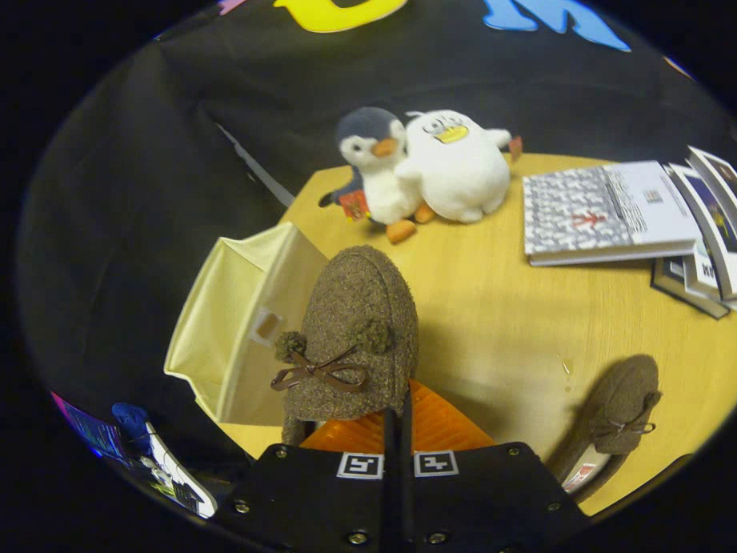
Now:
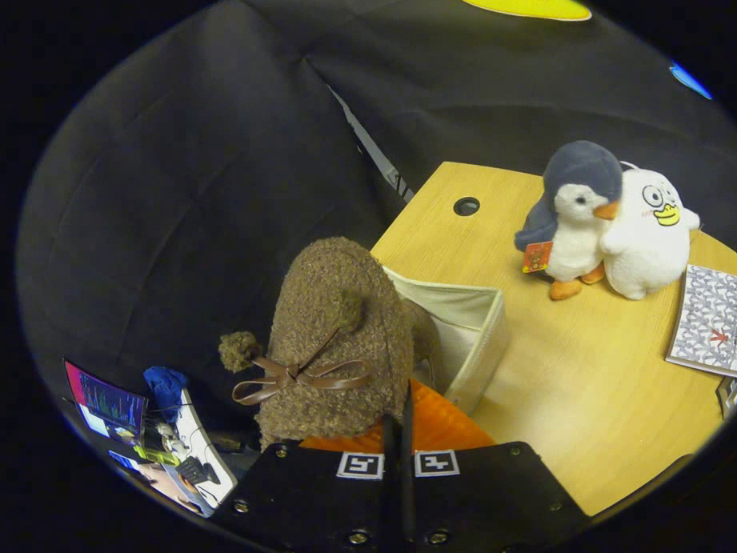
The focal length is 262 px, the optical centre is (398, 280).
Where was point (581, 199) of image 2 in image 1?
[356, 147]
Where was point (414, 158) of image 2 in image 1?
[294, 175]
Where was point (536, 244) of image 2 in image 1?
[347, 195]
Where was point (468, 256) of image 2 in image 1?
[326, 234]
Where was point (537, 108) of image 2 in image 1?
[371, 103]
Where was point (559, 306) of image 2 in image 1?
[400, 247]
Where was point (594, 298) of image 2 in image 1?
[432, 232]
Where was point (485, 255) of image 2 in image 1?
[339, 228]
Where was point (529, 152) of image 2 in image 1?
hidden
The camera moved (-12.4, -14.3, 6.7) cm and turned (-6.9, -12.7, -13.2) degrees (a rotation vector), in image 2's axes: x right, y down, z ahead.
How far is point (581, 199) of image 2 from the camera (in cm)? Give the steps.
Same point in image 1: (356, 147)
Lens distortion: too large to triangulate
Depth ≈ 21.0 cm
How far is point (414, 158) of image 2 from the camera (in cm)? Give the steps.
Same point in image 1: (294, 175)
Lens distortion: too large to triangulate
Depth ≈ 79.8 cm
